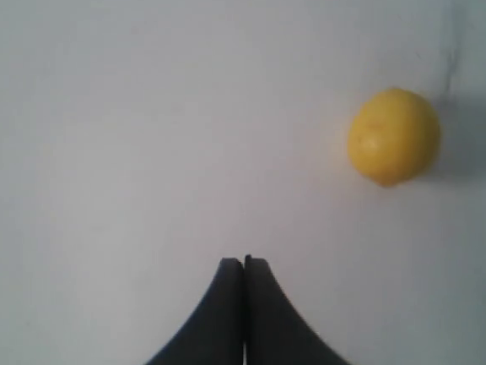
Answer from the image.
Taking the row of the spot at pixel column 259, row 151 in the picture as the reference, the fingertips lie below it.
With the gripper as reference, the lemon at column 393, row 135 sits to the right.
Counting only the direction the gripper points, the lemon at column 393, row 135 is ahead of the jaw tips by 13.5 cm.
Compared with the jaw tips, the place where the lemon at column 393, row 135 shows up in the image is higher.
